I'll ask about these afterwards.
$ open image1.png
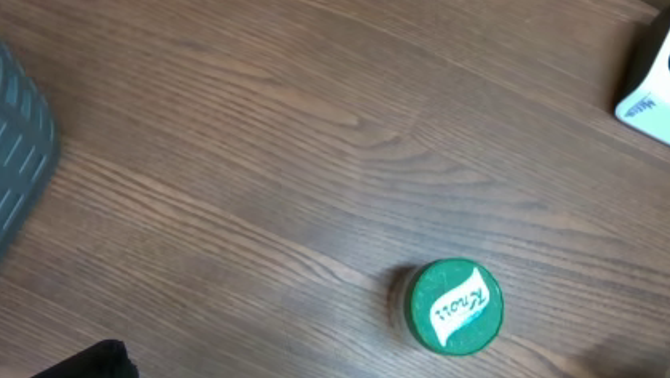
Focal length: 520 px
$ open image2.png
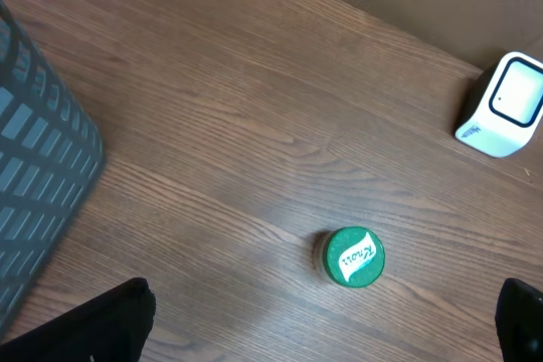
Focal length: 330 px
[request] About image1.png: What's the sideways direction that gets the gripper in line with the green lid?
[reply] right
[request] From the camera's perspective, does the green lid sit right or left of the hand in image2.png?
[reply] right
